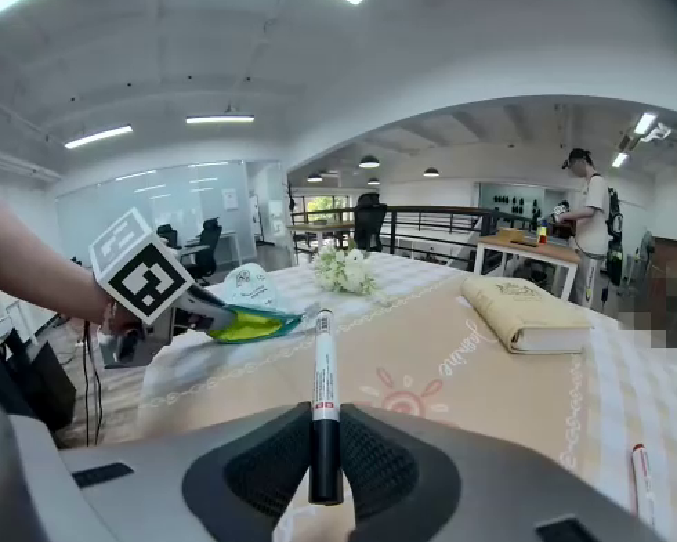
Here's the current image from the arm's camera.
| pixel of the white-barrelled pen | 323,365 |
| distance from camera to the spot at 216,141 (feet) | 13.1 |
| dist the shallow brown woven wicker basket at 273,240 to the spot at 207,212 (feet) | Not found. |
